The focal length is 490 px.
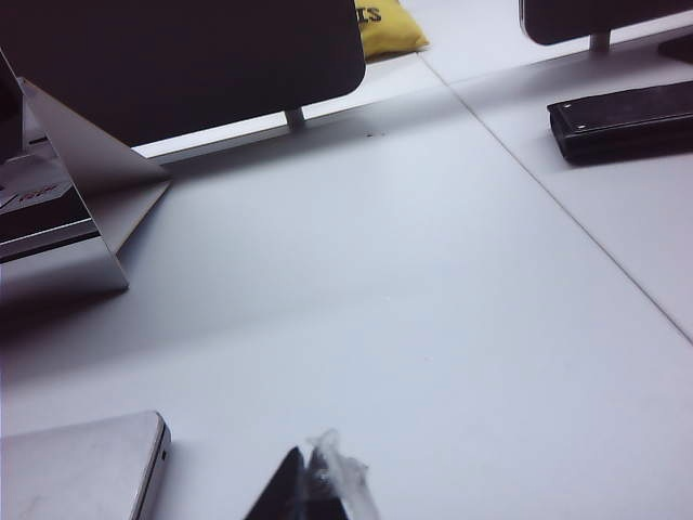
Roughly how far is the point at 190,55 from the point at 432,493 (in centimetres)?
54.8

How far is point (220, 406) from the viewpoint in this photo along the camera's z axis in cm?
28.6

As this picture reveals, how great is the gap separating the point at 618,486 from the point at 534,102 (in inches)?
17.43

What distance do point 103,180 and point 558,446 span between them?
1.684ft

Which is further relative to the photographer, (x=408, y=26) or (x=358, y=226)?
(x=408, y=26)

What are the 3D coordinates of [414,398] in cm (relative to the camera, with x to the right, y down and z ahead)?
(3.3, 7.4, 26.2)

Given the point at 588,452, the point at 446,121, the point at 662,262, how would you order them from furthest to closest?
the point at 446,121 > the point at 662,262 > the point at 588,452

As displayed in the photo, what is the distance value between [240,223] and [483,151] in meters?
0.244

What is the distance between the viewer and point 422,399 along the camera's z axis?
0.854ft

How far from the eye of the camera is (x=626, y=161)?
0.408m

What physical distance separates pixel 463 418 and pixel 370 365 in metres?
0.063

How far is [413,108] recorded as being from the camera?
61.3cm

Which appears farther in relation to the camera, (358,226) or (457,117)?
(457,117)

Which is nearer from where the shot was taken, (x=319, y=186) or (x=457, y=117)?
(x=319, y=186)

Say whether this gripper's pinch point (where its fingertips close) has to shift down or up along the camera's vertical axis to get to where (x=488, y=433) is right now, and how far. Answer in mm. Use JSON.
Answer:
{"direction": "down", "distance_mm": 47}

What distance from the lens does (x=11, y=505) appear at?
0.234 metres

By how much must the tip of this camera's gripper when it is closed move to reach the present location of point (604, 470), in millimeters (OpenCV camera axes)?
(117, 54, 116)

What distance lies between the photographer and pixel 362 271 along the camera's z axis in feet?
1.190

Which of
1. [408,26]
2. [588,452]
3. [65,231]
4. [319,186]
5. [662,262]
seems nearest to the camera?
[588,452]

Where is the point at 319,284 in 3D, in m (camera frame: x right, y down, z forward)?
(-0.024, 0.019, 0.361)

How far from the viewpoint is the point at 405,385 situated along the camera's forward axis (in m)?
0.270

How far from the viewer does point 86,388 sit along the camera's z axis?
322mm

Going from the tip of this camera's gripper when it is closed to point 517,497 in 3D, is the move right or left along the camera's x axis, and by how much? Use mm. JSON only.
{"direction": "right", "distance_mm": 79}

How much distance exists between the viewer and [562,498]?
0.206 m

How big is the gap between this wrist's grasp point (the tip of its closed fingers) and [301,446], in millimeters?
169

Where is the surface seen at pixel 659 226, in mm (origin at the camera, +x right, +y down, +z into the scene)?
(207, -21, 333)

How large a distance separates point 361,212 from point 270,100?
0.273 meters
